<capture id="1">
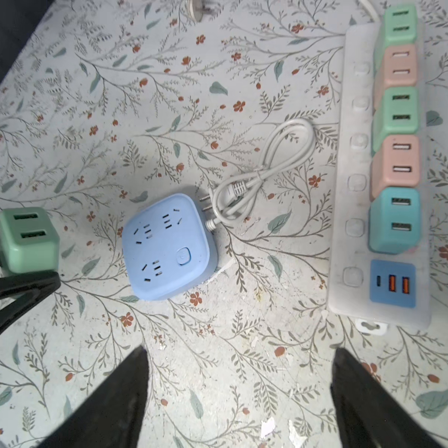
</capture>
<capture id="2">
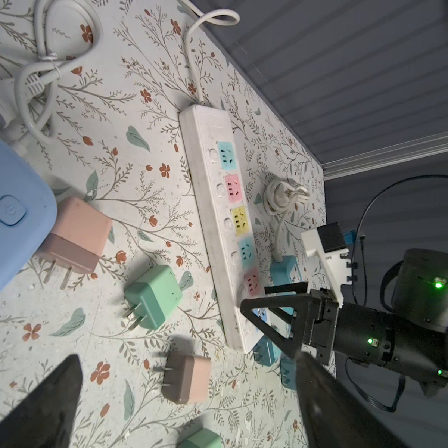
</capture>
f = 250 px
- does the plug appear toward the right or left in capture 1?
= left
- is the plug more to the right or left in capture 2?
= left
